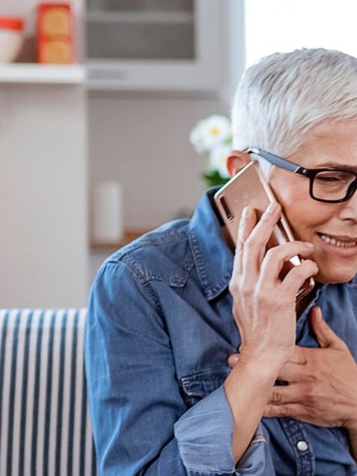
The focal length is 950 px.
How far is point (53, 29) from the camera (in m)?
3.10
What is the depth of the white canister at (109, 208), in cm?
434.8
